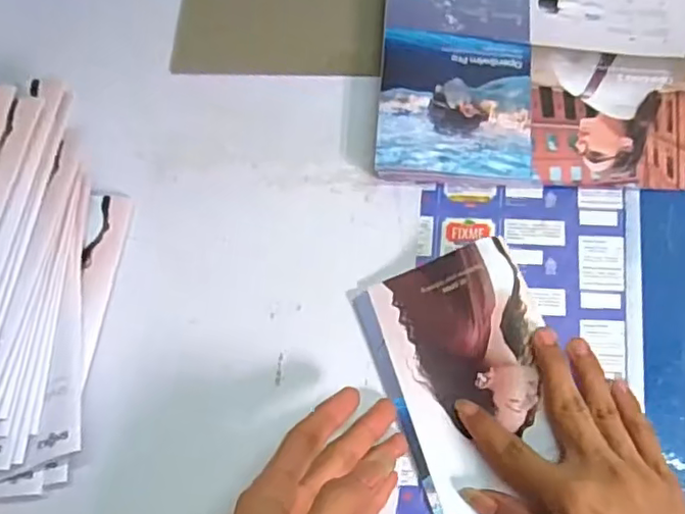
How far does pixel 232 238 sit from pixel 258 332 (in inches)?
2.74

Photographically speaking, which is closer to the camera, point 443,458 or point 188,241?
point 443,458

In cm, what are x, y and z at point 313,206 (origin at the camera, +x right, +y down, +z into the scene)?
(-1.6, -3.1, 42.7)

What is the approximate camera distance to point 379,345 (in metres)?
0.375

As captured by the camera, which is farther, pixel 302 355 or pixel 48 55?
pixel 48 55

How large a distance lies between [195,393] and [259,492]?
11.0 cm

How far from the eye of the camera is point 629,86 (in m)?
0.418

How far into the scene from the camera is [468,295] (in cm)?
36.3

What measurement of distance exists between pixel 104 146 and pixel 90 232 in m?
0.065

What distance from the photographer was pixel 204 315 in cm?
40.4

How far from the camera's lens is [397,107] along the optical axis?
420mm

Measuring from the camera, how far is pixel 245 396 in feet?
1.244

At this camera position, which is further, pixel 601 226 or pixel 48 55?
pixel 48 55

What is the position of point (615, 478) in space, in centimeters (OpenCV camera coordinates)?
(13.6, 11.1, 27.9)

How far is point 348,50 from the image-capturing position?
18.62 inches

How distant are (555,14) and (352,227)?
0.214m

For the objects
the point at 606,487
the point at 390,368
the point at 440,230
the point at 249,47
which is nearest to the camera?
the point at 606,487

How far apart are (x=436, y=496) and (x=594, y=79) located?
0.303 metres

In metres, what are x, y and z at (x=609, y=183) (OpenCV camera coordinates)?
(0.177, -0.049, 0.391)

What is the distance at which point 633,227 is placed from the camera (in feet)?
1.244

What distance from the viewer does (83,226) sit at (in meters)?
0.429

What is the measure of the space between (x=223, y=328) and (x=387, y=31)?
0.751ft

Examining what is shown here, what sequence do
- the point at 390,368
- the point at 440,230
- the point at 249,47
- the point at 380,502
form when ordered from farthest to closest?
the point at 249,47 > the point at 440,230 > the point at 390,368 > the point at 380,502
